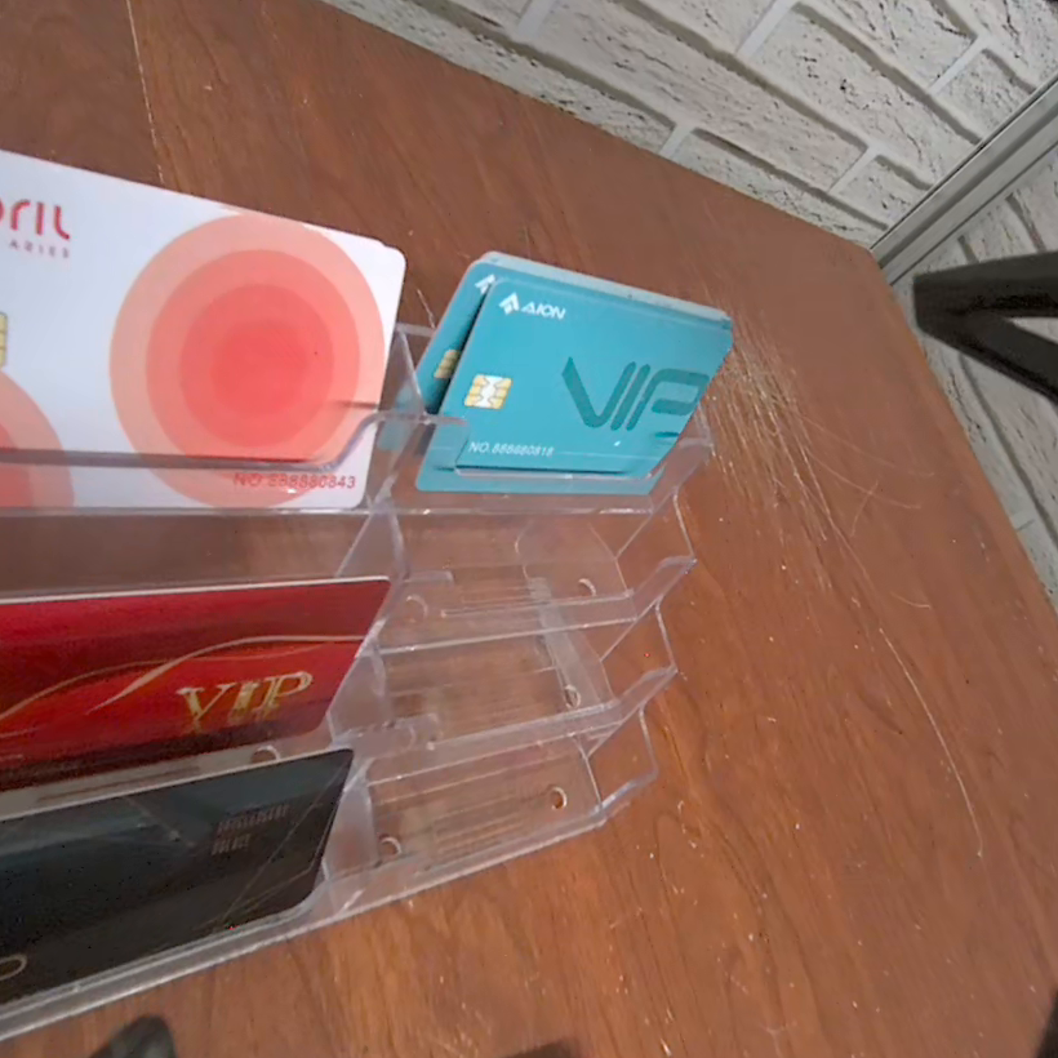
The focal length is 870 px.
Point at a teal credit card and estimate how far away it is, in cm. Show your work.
Pixel: (570, 374)
Edge pixels: (576, 475), (578, 277)
Apparent size = sqrt((578 - 576)**2 + (475 - 277)**2) = 198 px
Real size ~ 5.4 cm
Distance from the camera = focal length * real size / apparent size = 870 * 5.4 / 198 = 23.7 cm
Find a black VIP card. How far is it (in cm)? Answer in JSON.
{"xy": [10, 906], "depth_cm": 15.6}
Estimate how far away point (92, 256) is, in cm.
14.6
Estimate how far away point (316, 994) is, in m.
0.214
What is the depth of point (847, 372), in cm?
59.7
